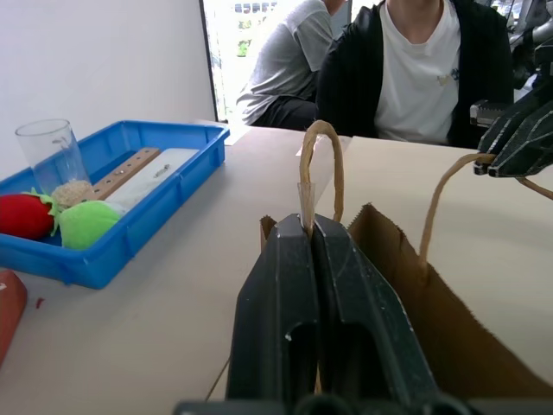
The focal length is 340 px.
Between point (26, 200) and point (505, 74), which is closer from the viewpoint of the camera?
point (26, 200)

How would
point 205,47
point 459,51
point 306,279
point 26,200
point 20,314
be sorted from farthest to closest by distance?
point 205,47, point 459,51, point 26,200, point 20,314, point 306,279

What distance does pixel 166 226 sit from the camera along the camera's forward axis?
1.543 ft

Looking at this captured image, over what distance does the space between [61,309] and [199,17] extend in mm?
1121

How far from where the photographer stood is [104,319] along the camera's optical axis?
1.116 feet

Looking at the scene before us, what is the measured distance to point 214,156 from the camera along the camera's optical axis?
1.907 feet

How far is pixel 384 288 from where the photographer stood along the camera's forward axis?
0.066 metres

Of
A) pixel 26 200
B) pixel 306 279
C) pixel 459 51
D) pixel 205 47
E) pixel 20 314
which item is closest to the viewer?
pixel 306 279

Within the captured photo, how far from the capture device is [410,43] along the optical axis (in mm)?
830

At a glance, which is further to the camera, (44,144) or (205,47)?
(205,47)

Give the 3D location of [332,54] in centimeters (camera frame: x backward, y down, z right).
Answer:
(-89.6, -40.8, 14.8)

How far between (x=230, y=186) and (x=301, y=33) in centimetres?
85.1

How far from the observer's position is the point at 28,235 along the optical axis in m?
0.411

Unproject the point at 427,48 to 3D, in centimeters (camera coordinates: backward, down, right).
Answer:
(-82.7, -39.4, 37.0)

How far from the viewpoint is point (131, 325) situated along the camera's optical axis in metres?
0.333

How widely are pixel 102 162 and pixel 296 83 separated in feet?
3.002

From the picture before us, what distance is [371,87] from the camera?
891 mm

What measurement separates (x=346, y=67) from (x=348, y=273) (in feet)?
3.030

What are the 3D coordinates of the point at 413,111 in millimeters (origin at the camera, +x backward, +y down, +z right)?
(-886, -257, 358)

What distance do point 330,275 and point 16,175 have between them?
534 millimetres

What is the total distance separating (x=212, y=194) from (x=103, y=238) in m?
0.214

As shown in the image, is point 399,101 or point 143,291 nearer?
point 143,291

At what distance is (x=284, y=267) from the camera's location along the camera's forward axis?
0.067 metres
